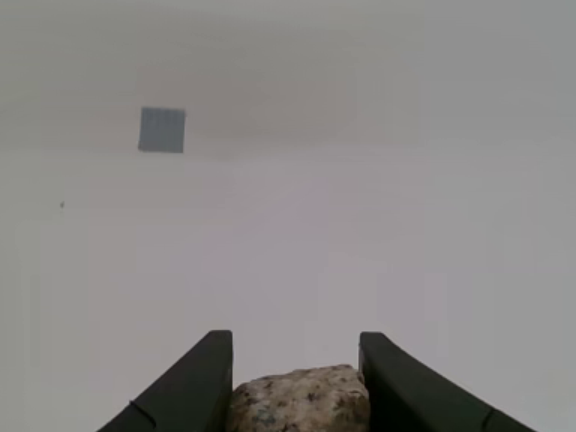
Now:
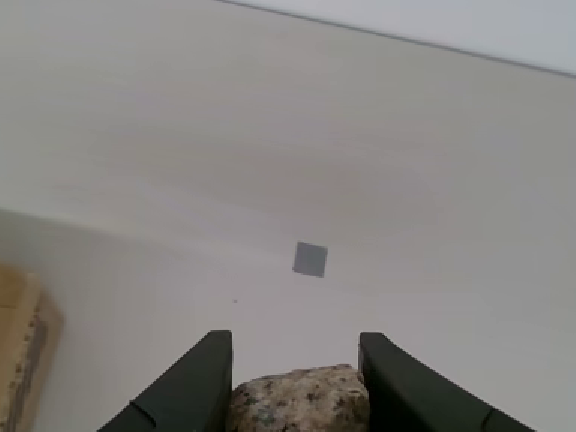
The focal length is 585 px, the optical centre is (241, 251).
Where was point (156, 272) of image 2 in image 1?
out of view
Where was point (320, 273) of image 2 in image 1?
[175, 150]
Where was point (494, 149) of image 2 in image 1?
out of view
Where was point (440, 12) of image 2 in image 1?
out of view
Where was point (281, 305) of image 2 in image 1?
[125, 203]
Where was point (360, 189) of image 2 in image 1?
[223, 21]
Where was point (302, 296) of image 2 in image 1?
[153, 186]
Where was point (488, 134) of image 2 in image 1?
out of view
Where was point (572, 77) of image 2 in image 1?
out of view
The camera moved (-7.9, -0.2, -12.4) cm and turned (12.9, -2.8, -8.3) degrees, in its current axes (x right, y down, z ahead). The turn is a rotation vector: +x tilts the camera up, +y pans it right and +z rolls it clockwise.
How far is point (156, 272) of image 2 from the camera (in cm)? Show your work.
In image 1: out of view, so can't triangulate
Estimated depth ≈ 44.5 cm
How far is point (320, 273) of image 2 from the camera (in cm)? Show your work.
In image 1: (175, 150)
Lens distortion: small
Corrected for the turn = (175, 150) rotated by (-12.9, 2.8, 8.3) degrees = (210, 276)
Disparity in x = 210 − 320 = -110 px
Pixels from centre = 210 − 241 = -31 px
Depth = (focal length × move right − pixels from centre × move ahead) ÷ disparity = (585 × (-7.9) − (-31) × (-12.4)) ÷ (-110) = (-4621.5 − 384.4) ÷ (-110) = -5005.9 ÷ (-110) = 45.5 cm
